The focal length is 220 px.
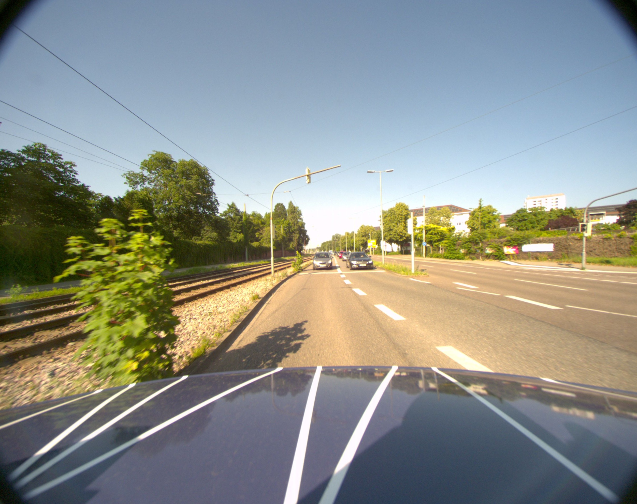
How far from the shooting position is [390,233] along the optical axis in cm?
6574

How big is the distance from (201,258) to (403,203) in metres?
57.4

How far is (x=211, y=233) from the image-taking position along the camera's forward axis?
2978 cm

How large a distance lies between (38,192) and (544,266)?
37956 mm

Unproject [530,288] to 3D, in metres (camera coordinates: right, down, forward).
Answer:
(8.39, 1.33, 8.93)

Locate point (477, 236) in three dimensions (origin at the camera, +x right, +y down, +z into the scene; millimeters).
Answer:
(18801, -2109, 26593)

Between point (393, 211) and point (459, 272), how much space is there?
2160 inches

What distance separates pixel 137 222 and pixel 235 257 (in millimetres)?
18909

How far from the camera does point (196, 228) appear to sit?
2940 centimetres

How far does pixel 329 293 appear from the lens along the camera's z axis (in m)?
8.98

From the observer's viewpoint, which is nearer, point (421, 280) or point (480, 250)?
point (421, 280)

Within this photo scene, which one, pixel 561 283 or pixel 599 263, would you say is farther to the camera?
pixel 599 263

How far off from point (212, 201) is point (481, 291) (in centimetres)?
3215

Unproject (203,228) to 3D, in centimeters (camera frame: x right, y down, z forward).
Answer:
(-1551, -338, 2980)

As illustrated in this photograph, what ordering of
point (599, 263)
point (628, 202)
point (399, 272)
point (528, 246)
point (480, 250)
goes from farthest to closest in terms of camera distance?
point (628, 202) → point (480, 250) → point (528, 246) → point (599, 263) → point (399, 272)

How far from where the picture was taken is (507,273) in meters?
14.7

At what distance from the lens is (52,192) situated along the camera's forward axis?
13.7 metres

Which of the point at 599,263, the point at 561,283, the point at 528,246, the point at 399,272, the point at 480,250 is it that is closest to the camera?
the point at 561,283

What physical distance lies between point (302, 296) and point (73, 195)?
18200mm

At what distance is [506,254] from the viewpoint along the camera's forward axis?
2413 centimetres

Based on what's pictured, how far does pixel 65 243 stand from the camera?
12.8m

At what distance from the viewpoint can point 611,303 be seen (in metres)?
6.29

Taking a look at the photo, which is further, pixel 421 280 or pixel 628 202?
pixel 628 202
